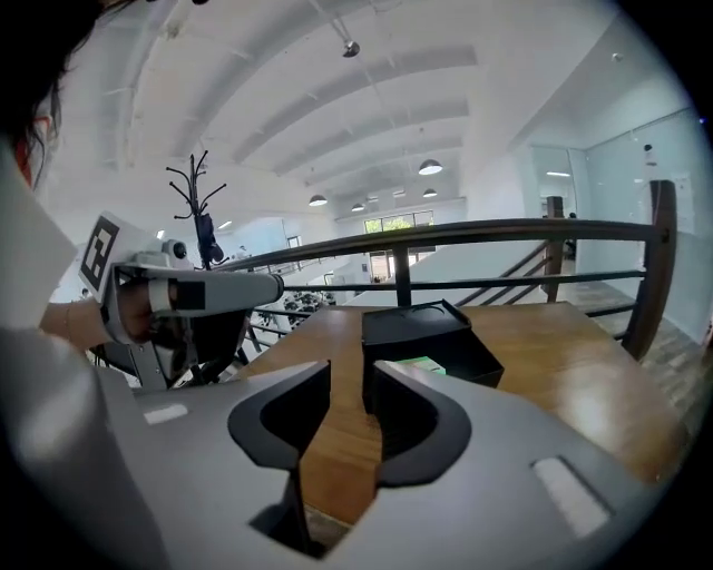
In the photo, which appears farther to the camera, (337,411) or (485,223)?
(485,223)

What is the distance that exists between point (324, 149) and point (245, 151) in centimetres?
194.6

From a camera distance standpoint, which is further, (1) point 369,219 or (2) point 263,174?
(1) point 369,219

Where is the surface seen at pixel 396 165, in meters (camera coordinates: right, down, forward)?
(1.219, -3.487, 4.405)

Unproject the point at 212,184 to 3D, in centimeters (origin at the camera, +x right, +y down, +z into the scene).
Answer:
(-362.0, -244.9, 312.0)

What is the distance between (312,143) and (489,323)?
15.499 feet

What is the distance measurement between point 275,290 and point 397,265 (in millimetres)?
589

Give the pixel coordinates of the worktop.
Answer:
(607, 390)

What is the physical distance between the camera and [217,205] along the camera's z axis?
11.507ft

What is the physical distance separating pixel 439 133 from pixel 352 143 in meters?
2.146

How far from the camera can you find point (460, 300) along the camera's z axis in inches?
71.17

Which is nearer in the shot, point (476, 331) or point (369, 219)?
point (476, 331)

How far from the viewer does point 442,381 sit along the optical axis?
7.0 centimetres

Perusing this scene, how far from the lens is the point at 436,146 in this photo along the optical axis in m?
3.517

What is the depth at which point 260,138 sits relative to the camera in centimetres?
270.2

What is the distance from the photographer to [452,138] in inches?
123.39

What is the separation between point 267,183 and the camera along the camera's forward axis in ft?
13.941

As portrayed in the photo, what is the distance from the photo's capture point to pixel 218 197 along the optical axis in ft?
11.264
